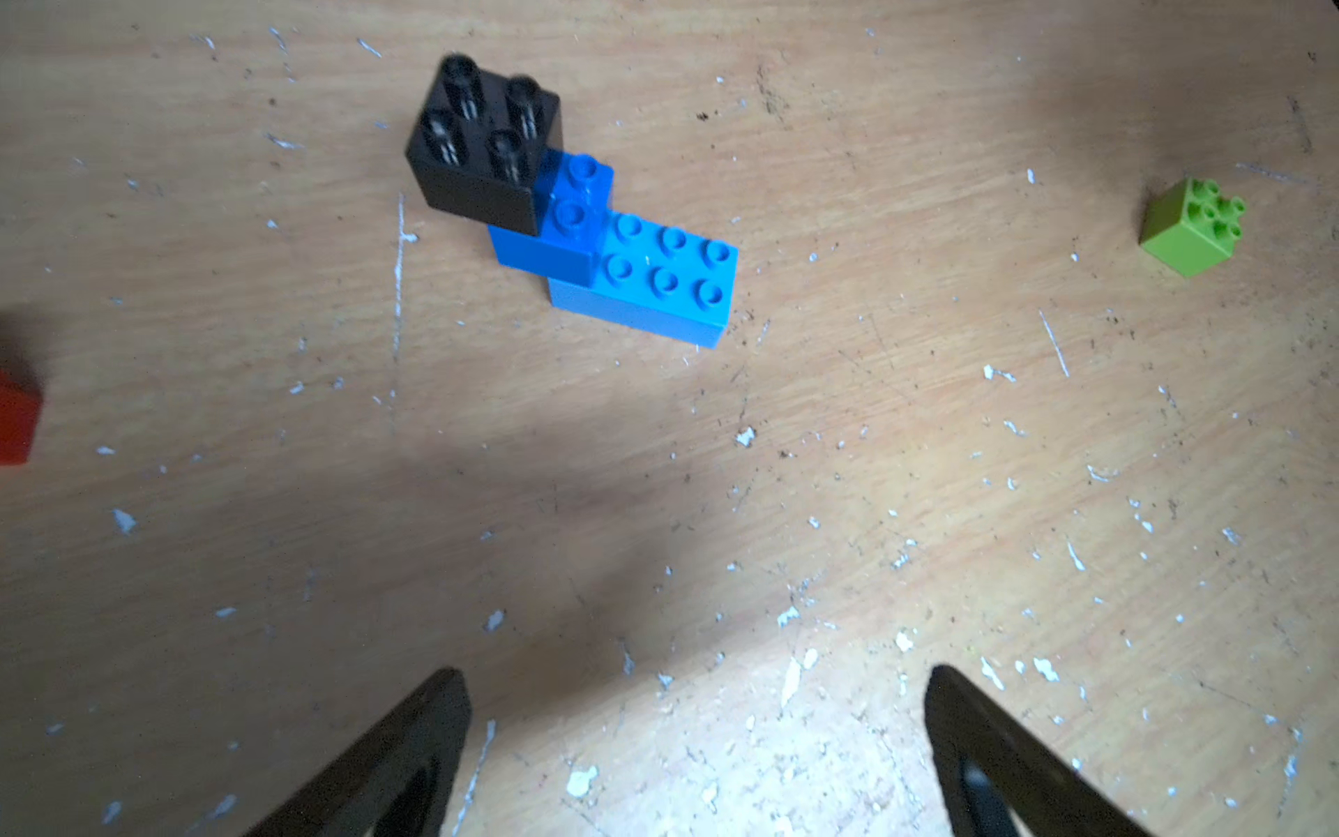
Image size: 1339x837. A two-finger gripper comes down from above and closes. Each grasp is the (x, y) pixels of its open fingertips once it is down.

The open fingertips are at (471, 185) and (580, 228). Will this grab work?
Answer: No

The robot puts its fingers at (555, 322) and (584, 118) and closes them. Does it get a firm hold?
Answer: Yes

